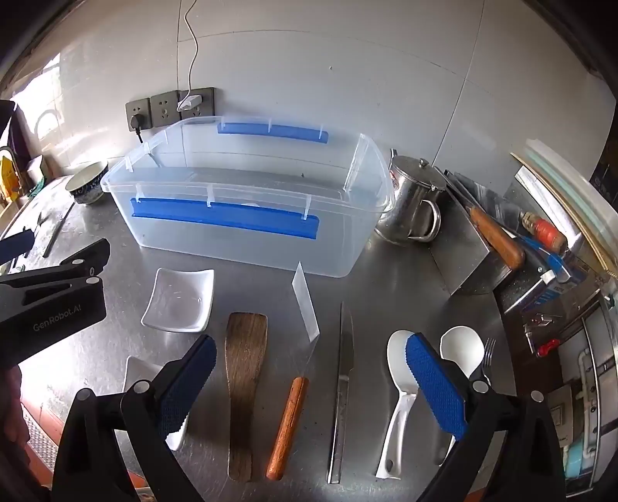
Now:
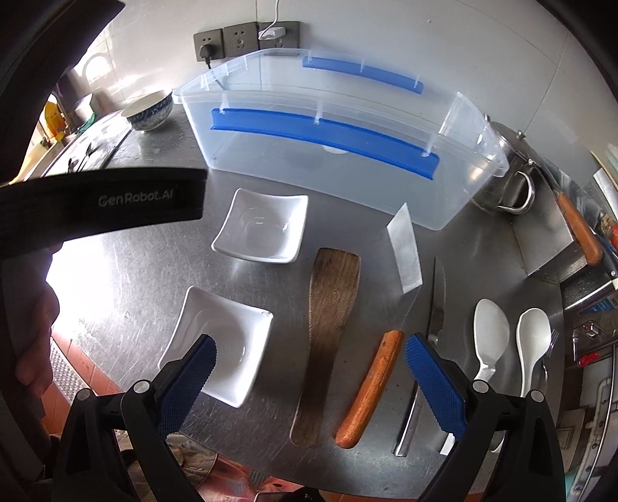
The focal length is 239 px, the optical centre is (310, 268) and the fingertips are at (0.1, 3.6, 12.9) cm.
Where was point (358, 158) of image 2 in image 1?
[250, 231]
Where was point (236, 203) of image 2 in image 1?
[158, 282]
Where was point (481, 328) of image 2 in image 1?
[396, 358]
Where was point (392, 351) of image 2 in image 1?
[297, 395]
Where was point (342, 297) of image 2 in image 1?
[252, 354]
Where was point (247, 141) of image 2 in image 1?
[163, 223]
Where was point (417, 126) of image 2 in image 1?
[295, 195]
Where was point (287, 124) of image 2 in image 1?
[188, 209]
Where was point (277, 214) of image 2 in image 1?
[192, 288]
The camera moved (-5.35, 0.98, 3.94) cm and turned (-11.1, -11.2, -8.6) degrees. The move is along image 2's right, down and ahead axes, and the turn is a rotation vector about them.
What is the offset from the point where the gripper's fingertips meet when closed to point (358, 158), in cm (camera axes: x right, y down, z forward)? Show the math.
Match in image 1: (250, 231)
Lens distortion: too large to triangulate
Estimated depth ≈ 22.1 cm
Right of the camera ≈ 4.8 cm
Down from the camera ≈ -11.1 cm
From the fingertips = (right, down, depth) - fingertips = (4.8, -11.1, 22.1) - (0.1, 3.6, 12.9) = (4.7, -14.7, 9.2) cm
Between the fingers? no
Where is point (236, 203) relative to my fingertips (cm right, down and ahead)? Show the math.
Match in image 1: (158, 282)
Lens distortion: too large to triangulate
Estimated depth ≈ 26.0 cm
Right of the camera ≈ -8.6 cm
Down from the camera ≈ -7.5 cm
From the fingertips = (right, down, depth) - fingertips = (-8.6, -7.5, 26.0) - (0.1, 3.6, 12.9) = (-8.7, -11.1, 13.1) cm
Between the fingers? no
